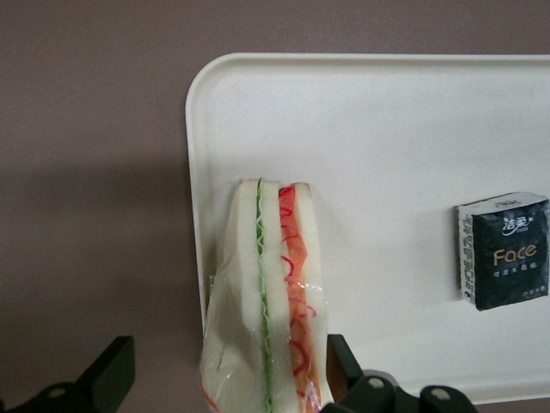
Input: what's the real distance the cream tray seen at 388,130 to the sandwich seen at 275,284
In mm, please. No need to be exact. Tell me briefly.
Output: I get 131 mm.
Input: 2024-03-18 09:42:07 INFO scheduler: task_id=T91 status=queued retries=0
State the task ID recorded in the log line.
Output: T91
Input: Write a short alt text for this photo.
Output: A wrapped sandwich and a small dark packet rest on a pale tray, with black gripper fingers at the bottom edge.
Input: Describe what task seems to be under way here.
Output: A gripper appears to be reaching toward the tray, perhaps to pick up or place one of the items on it.
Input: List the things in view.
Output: sandwich, dark packet, tray, brown surface, gripper fingers
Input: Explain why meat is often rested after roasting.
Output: Resting lets the juices redistribute and thicken, so less liquid runs out when the meat is carved.
